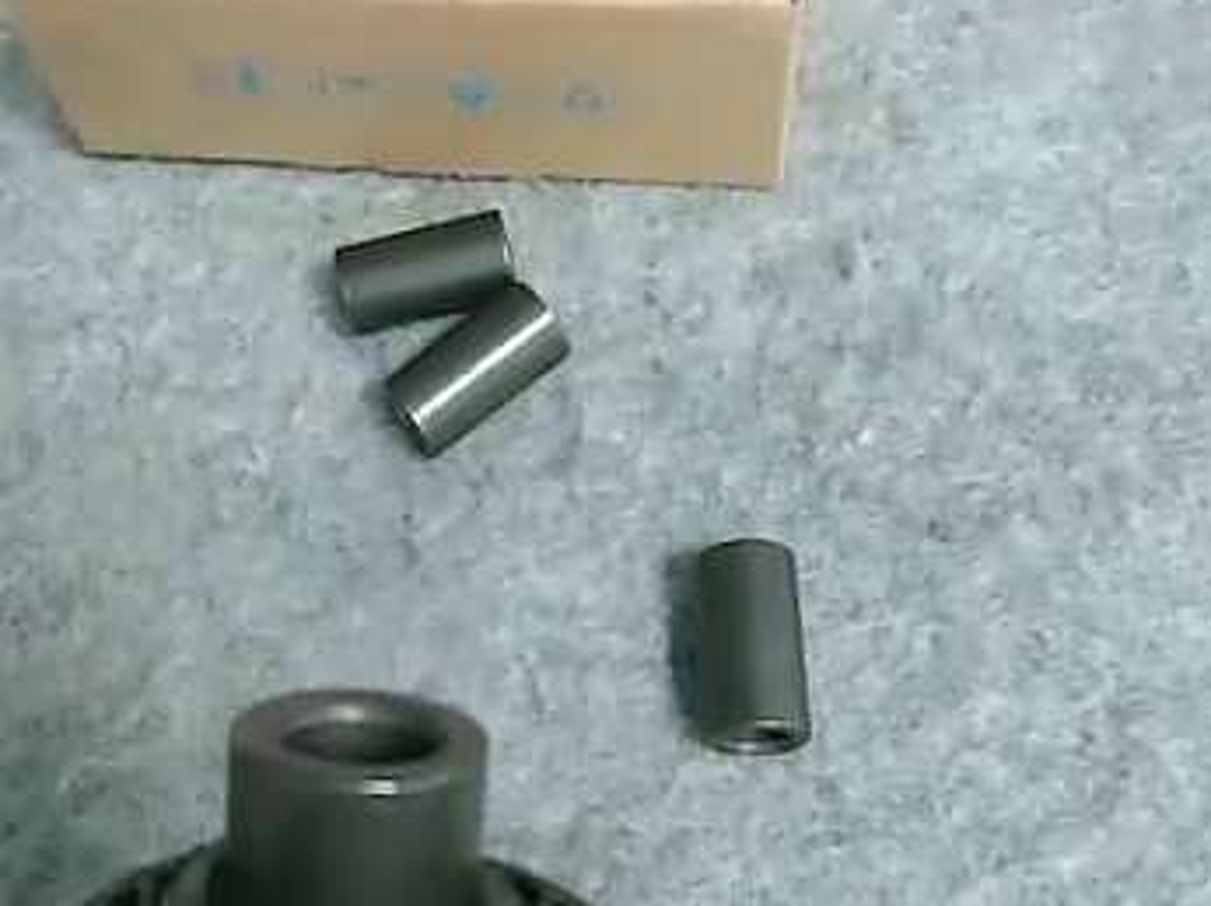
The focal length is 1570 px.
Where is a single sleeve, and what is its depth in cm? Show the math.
Position in the image: (747, 645)
Opposite edges: (734, 544), (752, 754)
Size in pixels = √((752 − 734)² + (754 − 544)²) = 211 px
Real size ≈ 3.6 cm
Distance = focal length × real size / size in pixels = 1570 × 3.6 / 211 = 26.8 cm
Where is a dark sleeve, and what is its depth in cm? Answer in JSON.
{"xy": [355, 813], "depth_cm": 11.1}
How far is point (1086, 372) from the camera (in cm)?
28.7
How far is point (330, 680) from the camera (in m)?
0.294
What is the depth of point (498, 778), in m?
0.280
